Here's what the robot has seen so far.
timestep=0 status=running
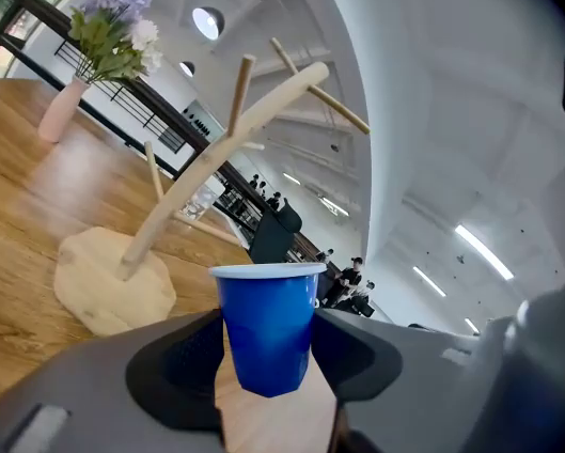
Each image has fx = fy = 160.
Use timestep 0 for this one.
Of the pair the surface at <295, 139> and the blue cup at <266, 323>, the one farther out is the surface at <295, 139>.
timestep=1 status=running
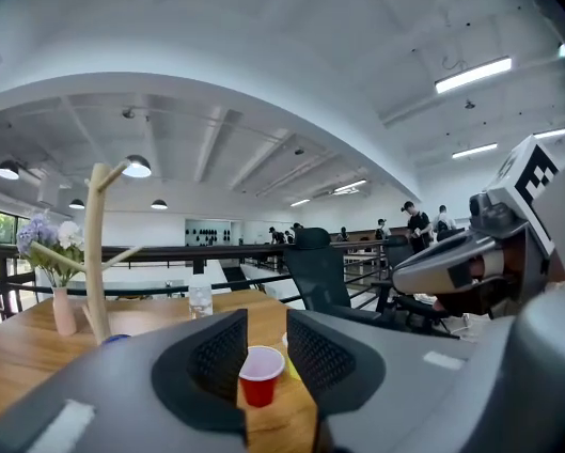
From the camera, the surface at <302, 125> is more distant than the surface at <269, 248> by 40 cm.
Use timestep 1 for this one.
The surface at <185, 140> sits 335 cm from the camera.
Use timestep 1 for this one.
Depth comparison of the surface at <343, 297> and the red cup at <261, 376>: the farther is the surface at <343, 297>.
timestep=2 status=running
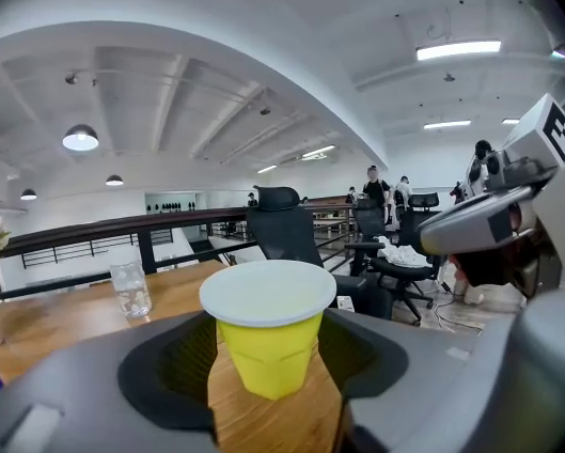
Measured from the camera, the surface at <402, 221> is 161 cm away.
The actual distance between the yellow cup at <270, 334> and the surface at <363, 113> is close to 409 cm.
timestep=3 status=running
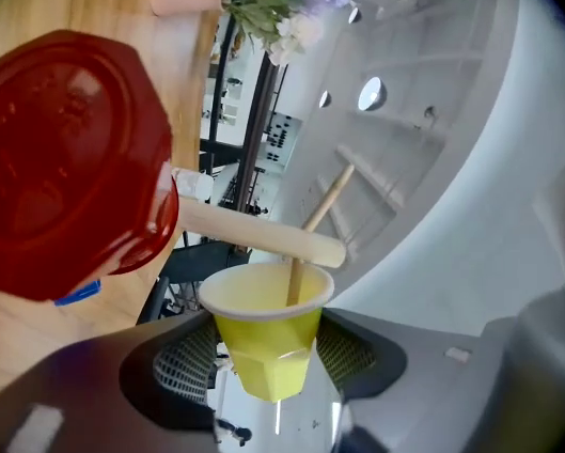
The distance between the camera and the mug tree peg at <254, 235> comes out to 10 cm.
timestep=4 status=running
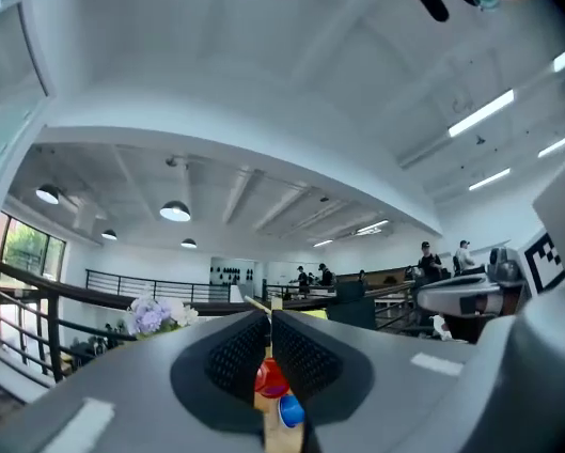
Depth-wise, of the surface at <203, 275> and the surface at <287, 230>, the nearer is the surface at <203, 275>.
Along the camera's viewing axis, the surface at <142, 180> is 319 cm out.
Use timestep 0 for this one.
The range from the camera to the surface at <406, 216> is 368 cm.
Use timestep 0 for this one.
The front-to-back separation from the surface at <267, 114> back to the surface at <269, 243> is 99 cm.
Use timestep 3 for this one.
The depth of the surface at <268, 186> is 713 cm.
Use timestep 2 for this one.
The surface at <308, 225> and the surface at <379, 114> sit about 456 cm from each other.
